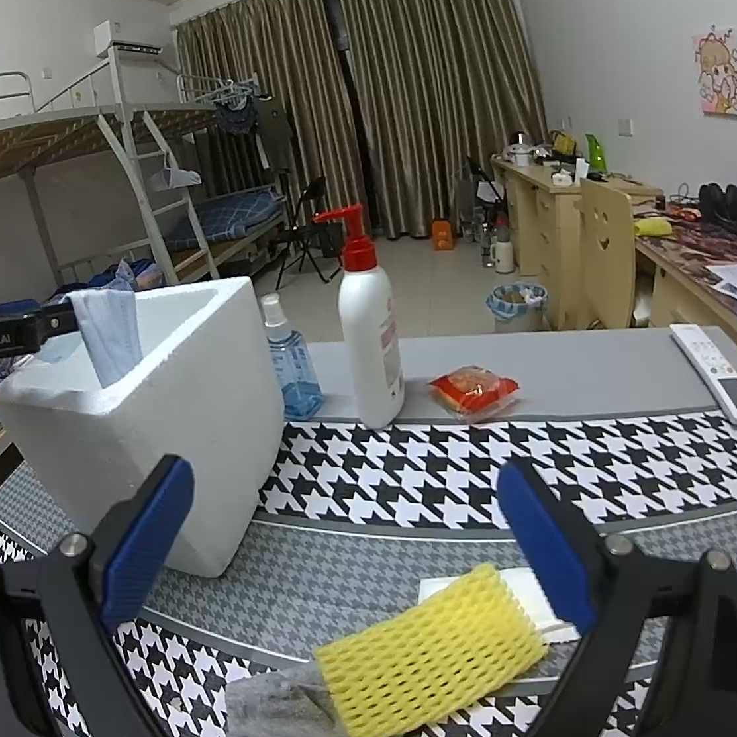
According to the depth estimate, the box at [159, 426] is 20.4 cm from the camera.
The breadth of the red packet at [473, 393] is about 6.9 cm.
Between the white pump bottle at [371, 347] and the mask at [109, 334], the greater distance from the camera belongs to the white pump bottle.
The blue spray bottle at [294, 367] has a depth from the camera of 39.0 cm.
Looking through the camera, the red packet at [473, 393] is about 35.6 cm away.
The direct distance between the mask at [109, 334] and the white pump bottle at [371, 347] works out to 20.1 cm.
